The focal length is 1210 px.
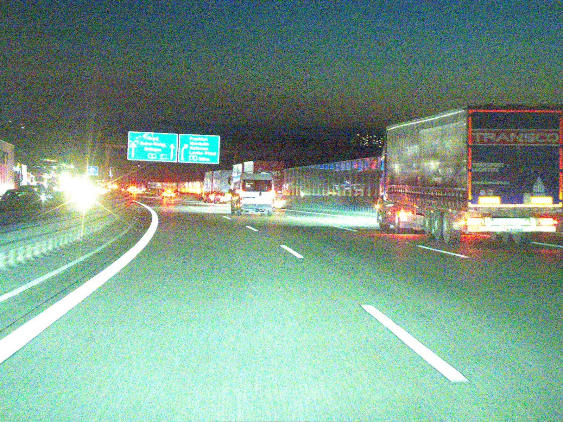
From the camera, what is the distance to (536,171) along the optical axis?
101ft

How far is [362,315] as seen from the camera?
14.9m

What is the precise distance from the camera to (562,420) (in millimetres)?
8125

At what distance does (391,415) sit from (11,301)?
889cm

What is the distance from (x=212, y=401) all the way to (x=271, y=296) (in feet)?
28.7

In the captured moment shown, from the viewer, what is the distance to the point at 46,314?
48.1ft

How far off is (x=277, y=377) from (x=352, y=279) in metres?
10.9

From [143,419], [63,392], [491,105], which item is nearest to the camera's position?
[143,419]

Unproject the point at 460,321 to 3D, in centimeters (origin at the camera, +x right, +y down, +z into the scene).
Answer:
(210, 130, 1418)

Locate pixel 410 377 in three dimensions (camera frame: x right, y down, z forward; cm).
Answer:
(105, 135, 986)

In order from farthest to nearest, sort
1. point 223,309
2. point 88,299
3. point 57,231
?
point 57,231
point 88,299
point 223,309

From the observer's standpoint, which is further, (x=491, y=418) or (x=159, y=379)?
(x=159, y=379)

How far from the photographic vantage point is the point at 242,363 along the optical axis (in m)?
10.7

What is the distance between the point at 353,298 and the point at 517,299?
2299 mm

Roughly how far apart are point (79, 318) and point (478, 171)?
62.4 feet

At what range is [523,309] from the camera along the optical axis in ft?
51.2

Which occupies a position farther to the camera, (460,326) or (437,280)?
(437,280)

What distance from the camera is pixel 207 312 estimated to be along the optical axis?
49.3ft

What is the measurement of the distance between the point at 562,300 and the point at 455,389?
7980mm

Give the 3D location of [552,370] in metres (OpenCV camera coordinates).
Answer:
(2.32, 1.35, 10.34)

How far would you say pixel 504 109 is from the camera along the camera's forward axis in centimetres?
3065

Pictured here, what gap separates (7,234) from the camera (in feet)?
59.1

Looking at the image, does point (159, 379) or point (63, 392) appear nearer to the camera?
point (63, 392)
